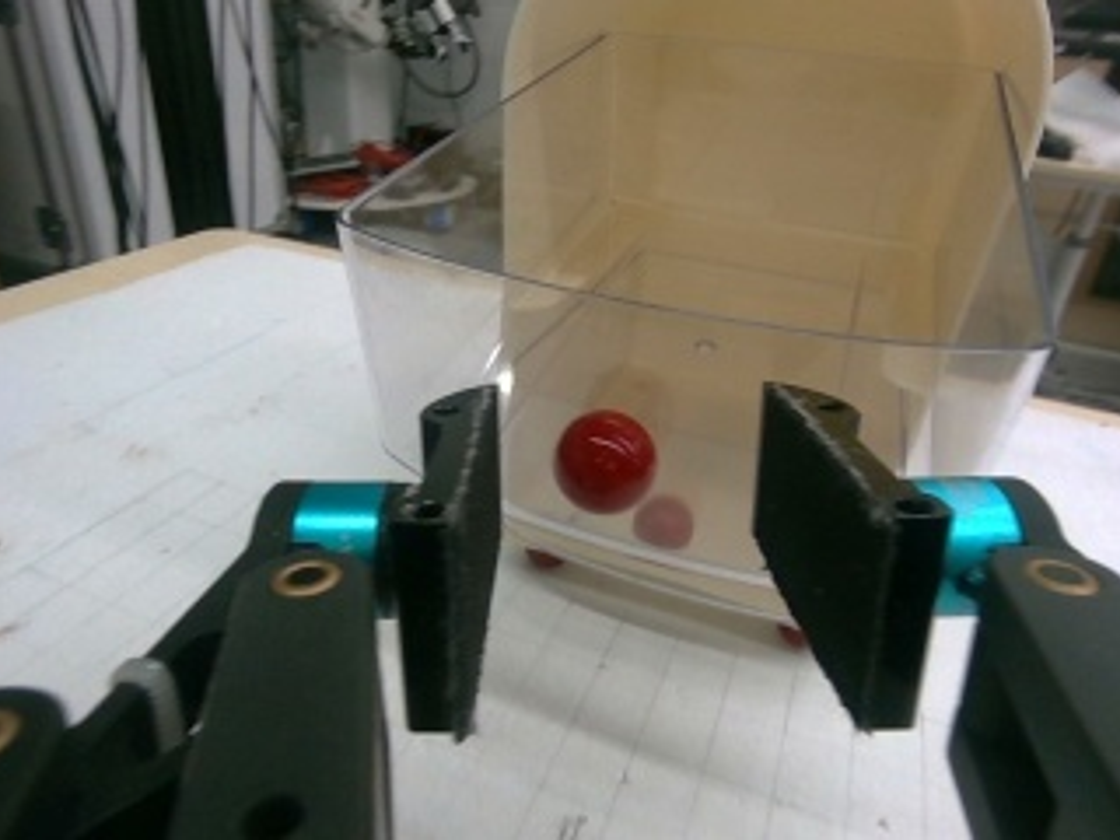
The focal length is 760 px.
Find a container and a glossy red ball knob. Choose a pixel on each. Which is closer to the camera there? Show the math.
Container: pixel (726, 218), depth: about 33.7 cm
Glossy red ball knob: pixel (607, 446), depth: about 12.6 cm
Comparison: 12.6 < 33.7
Closer to the camera: glossy red ball knob
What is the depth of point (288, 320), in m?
0.475
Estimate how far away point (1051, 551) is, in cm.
7.1
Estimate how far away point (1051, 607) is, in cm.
6.4
